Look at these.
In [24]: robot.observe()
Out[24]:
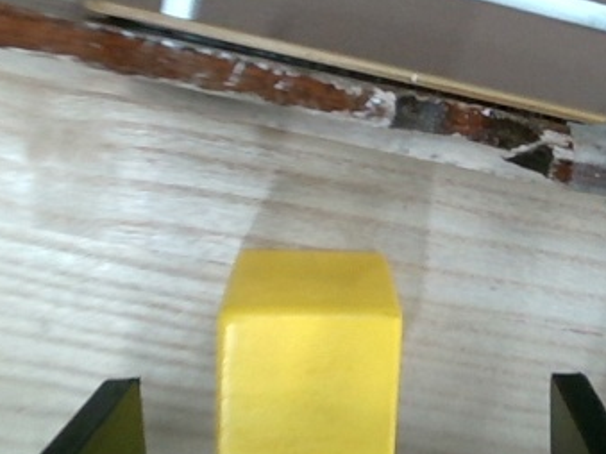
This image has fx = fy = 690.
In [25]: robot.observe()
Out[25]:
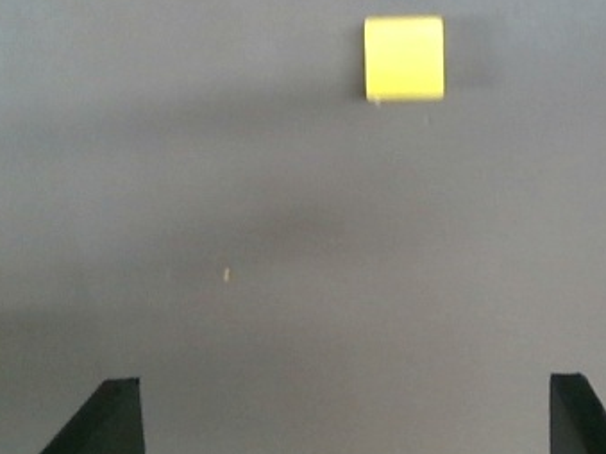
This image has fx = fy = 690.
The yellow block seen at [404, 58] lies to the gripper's right.
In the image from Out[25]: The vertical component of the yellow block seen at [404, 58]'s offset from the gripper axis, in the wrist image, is 7.7 centimeters up.
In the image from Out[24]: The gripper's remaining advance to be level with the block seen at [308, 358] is 1.6 centimeters.
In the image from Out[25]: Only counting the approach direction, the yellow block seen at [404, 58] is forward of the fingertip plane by 28.4 centimeters.
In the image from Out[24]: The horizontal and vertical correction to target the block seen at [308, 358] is 1.1 centimeters to the left and 0.0 centimeters up.
